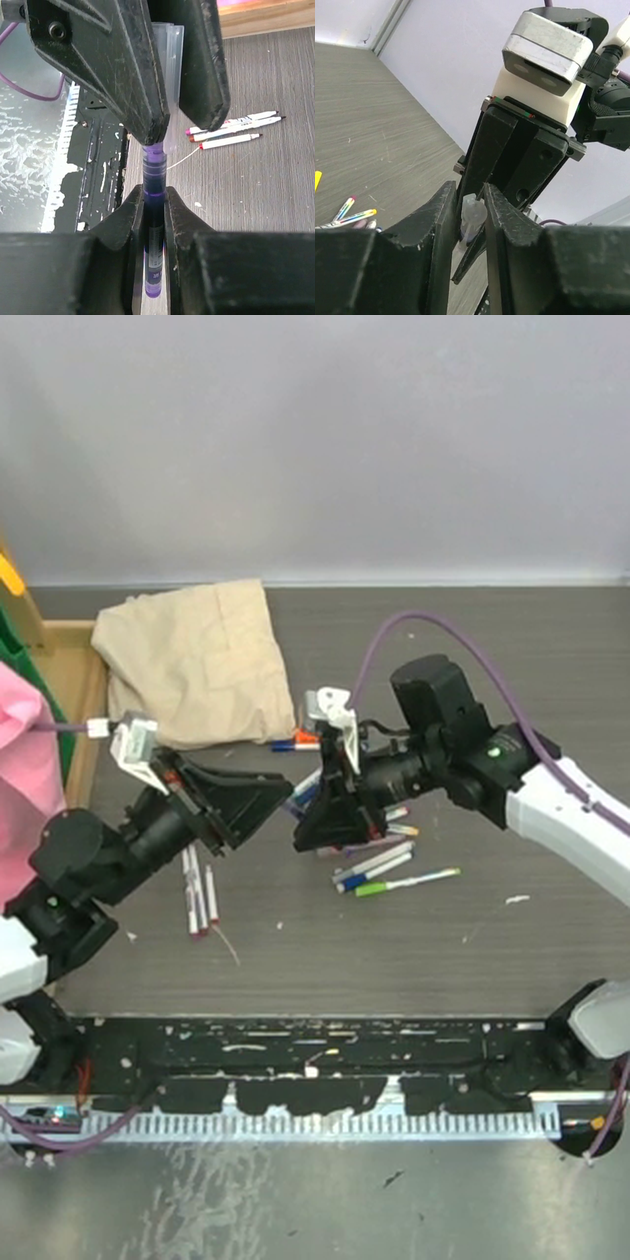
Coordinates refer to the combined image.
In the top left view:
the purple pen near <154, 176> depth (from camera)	10.3 cm
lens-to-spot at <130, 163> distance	40.8 cm
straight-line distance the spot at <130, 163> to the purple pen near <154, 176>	30.7 cm
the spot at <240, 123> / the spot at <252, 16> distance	16.5 cm
